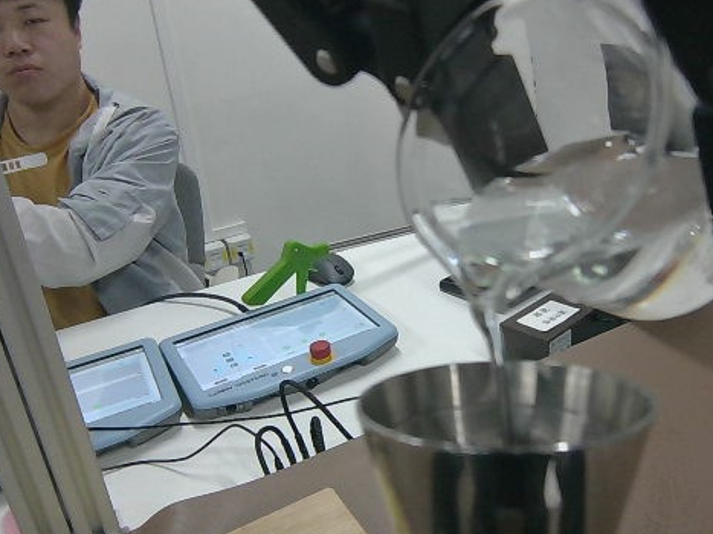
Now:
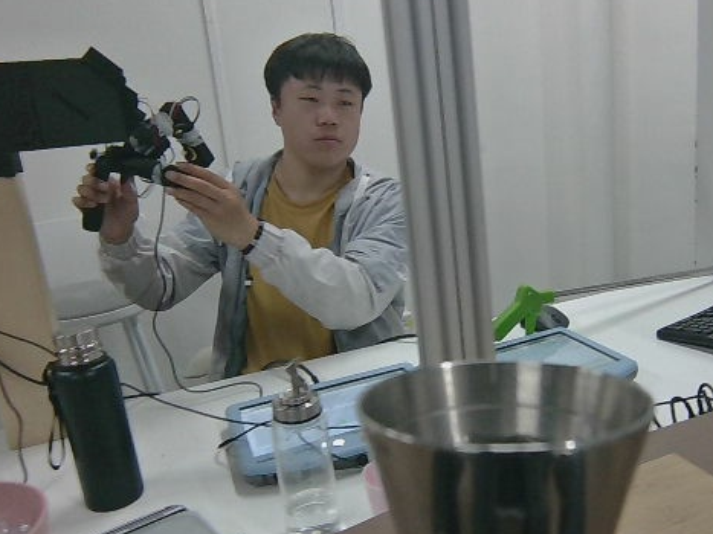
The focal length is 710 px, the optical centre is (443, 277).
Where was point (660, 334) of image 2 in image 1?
[442, 286]
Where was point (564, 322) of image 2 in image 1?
[347, 274]
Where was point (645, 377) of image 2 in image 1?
[407, 343]
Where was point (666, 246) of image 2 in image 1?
hidden
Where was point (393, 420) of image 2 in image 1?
on the gripper
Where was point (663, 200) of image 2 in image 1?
hidden
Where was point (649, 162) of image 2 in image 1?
hidden
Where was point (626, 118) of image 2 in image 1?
hidden
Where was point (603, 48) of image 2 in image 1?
out of view
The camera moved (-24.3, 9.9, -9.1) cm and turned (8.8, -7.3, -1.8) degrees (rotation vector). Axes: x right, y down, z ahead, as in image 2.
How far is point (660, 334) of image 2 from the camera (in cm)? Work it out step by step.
Match in image 1: (442, 286)
Lens distortion: small
With the camera's turn undone = (442, 286) rotated by (-8.8, 7.3, 1.8) degrees = (532, 398)
Parallax in x = 532 - 660 = -128 px
Pixels from centre = 532 - 443 = 89 px
Depth = (focal length * move right - pixels from centre * move ahead) / parallax = (710 * (-24.3) - 89 * (-9.1)) / (-128) = (-17253 - (-809.9)) / (-128) = -16443.1 / (-128) = 128.5 cm
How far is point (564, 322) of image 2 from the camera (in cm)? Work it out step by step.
Match in image 1: (347, 274)
Lens distortion: small
With the camera's turn undone = (347, 274) rotated by (-8.8, 7.3, 1.8) degrees = (436, 382)
Parallax in x = 436 - 564 = -128 px
Pixels from centre = 436 - 443 = -7 px
Depth = (focal length * move right - pixels from centre * move ahead) / parallax = (710 * (-24.3) - (-7) * (-9.1)) / (-128) = (-17253 - 63.7) / (-128) = -17316.7 / (-128) = 135.3 cm
